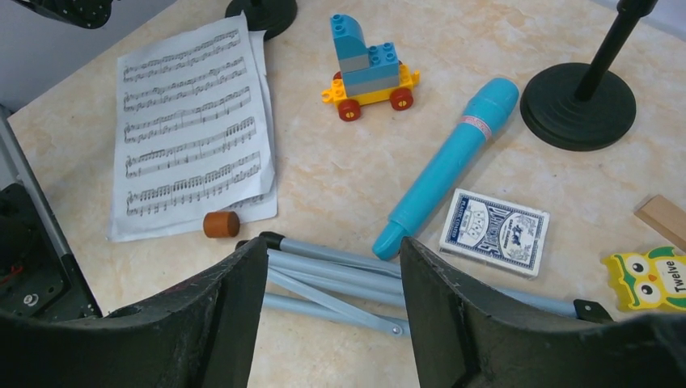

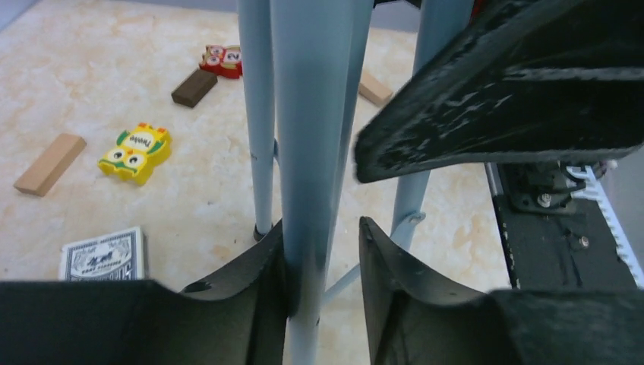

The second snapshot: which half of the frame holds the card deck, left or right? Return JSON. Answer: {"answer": "left"}
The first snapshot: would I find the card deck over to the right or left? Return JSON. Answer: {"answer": "right"}
